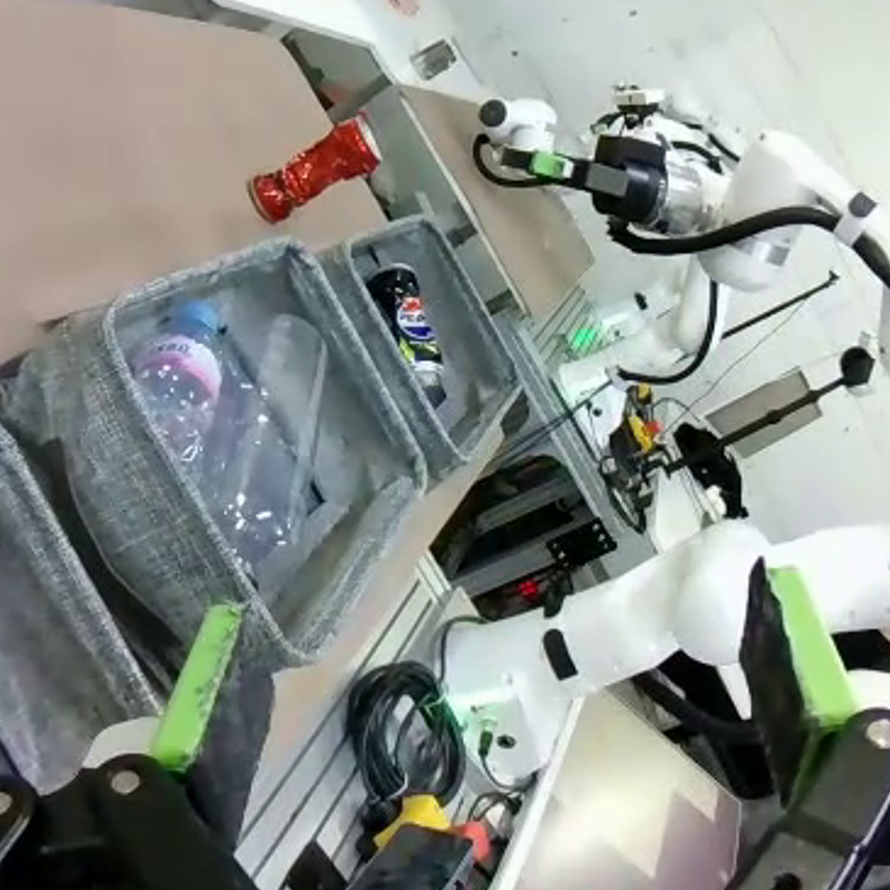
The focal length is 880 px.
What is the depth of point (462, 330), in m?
0.98
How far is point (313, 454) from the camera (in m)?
0.69
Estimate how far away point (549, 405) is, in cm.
204.5
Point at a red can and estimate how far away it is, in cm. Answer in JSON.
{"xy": [310, 171], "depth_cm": 81.7}
